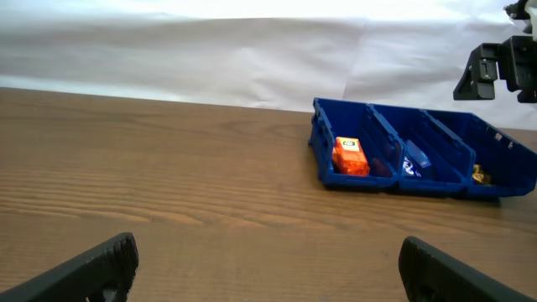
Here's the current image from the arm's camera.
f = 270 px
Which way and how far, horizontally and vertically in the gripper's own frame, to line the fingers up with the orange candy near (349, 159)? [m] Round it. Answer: 0.11 m right, then 0.11 m down
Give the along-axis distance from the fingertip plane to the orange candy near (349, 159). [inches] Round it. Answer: 11 in
